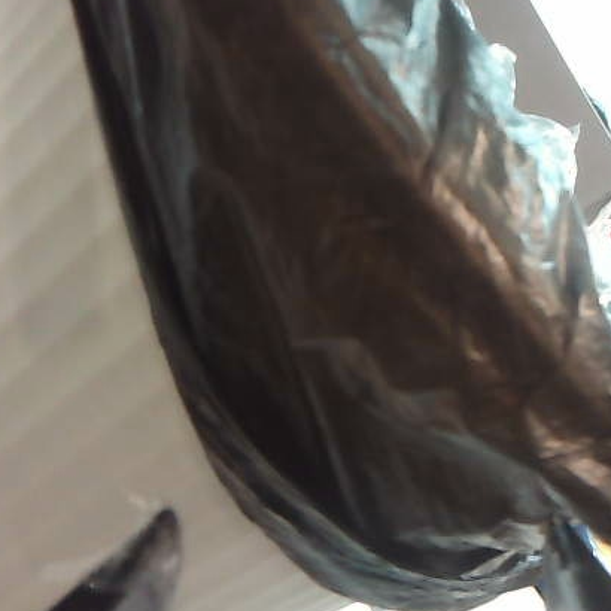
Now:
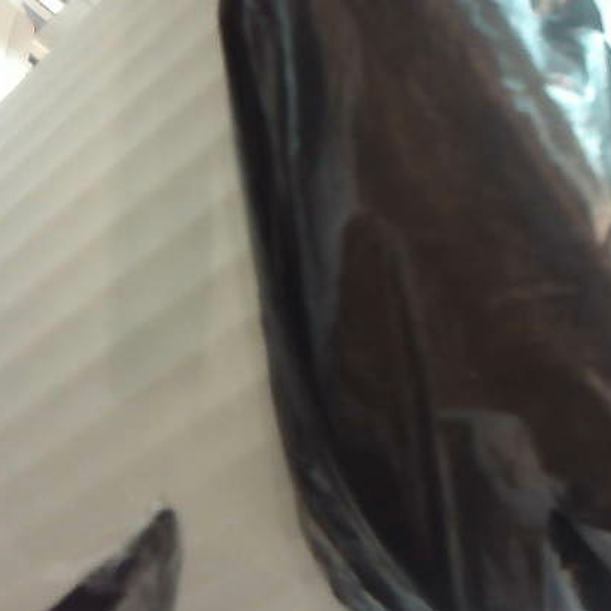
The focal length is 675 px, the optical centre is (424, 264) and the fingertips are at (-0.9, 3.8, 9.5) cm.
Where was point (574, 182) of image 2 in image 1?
[389, 125]
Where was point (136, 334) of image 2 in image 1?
[39, 297]
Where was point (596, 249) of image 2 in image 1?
[412, 184]
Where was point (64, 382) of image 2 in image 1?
out of view
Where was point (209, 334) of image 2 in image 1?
[102, 291]
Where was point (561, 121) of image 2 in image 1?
[376, 69]
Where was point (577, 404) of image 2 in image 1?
[409, 324]
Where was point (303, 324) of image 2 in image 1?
[171, 274]
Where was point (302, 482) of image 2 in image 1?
[195, 418]
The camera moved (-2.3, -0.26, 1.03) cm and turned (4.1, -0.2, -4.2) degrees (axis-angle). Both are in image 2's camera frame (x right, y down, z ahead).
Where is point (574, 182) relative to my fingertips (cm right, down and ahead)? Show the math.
In image 1: (389, 125)
Lens distortion: small
Without the rotation = (389, 125) rotated by (-4.1, 0.2, 4.2) degrees = (400, 173)
Shift in x = 400 - 574 = -174 px
Pixels from centre = 400 - 424 = -24 px
Depth = (focal length · move right - pixels from centre · move ahead) / shift = (675 · (-2.3) - (-24) · 1.03) / (-174) = (-1552.5 - (-24.72)) / (-174) = -1527.78 / (-174) = 8.8 cm
Right of the camera = (x - centre x) · depth / focal length = (574 - 424) · 8.8 / 675 = 2.0 cm
Down from the camera = (y - centre y) · depth / focal length = (182 - 264) · 8.8 / 675 = -1.1 cm
Offset = (right, down, depth) - fingertips = (2.0, -1.1, 8.8) - (-0.9, 3.8, 9.5) = (2.9, -4.9, -0.7) cm
Between the fingers? no
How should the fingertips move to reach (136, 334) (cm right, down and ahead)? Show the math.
In image 1: (39, 297)
Lens distortion: small
Without the rotation = (39, 297) rotated by (-4.1, 0.2, 4.2) degrees = (37, 317)
Shift in x = 37 - 136 = -99 px
Pixels from centre = 37 - 424 = -387 px
Depth = (focal length · move right - pixels from centre · move ahead) / shift = (675 · (-2.3) - (-387) · 1.03) / (-99) = (-1552.5 - (-398.61)) / (-99) = -1153.89 / (-99) = 11.7 cm
Right of the camera = (x - centre x) · depth / focal length = (136 - 424) · 11.7 / 675 = -5.0 cm
Down from the camera = (y - centre y) · depth / focal length = (334 - 264) · 11.7 / 675 = 1.2 cm
Offset = (right, down, depth) - fingertips = (-5.0, 1.2, 11.7) - (-0.9, 3.8, 9.5) = (-4.1, -2.6, 2.2) cm
Between the fingers? no
